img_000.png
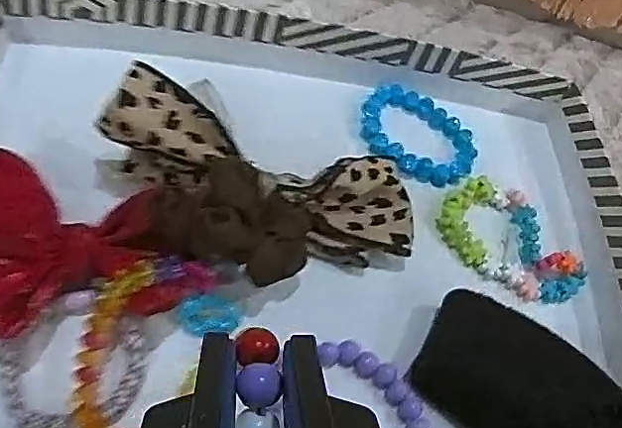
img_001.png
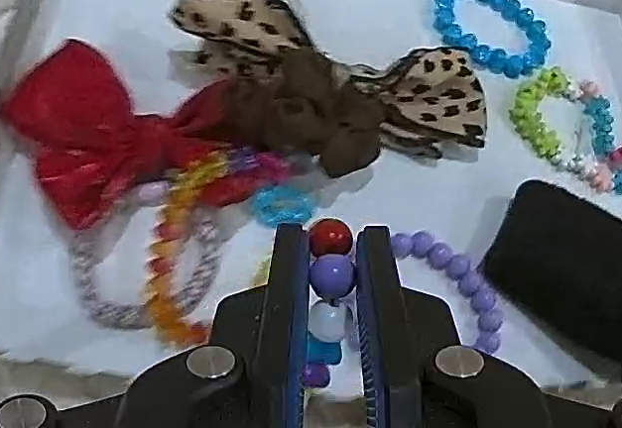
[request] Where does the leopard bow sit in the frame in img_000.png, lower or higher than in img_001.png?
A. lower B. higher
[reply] A
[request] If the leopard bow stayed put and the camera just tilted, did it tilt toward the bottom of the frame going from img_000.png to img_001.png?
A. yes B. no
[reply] A
